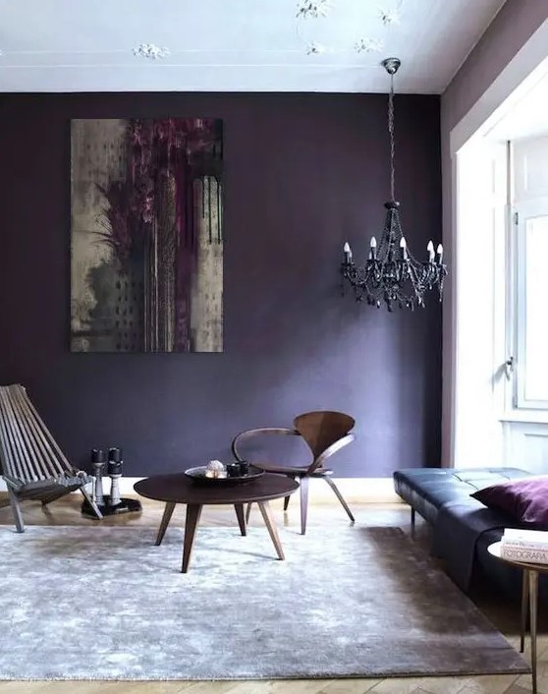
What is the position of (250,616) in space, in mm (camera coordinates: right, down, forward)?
(-94, 1103, 2752)

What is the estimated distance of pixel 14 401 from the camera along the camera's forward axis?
488 centimetres

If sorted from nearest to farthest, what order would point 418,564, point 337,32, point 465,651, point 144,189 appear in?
point 465,651, point 418,564, point 337,32, point 144,189

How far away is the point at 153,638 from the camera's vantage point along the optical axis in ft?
8.34

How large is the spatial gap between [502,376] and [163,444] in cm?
259

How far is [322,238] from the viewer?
523cm

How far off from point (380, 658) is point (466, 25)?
146 inches

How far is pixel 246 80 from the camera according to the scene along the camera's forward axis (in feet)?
16.5

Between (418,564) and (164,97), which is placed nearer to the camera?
(418,564)

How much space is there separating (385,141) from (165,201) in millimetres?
1782

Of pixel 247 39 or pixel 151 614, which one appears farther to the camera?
pixel 247 39

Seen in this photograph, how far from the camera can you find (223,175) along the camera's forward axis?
5.24 m

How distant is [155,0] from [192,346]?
2.37 metres

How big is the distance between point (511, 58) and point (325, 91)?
1.78m

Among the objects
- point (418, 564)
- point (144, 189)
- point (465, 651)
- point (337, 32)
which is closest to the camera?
point (465, 651)

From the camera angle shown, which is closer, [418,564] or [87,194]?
[418,564]

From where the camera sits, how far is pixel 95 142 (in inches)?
206

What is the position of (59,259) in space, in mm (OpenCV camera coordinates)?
(-1673, -685, 5246)

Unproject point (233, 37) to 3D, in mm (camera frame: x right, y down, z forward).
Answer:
(-267, -2026, 4414)

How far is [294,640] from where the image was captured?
2.53 metres

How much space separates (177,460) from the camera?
521cm

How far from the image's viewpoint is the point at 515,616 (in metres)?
2.83

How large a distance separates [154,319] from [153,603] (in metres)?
2.65
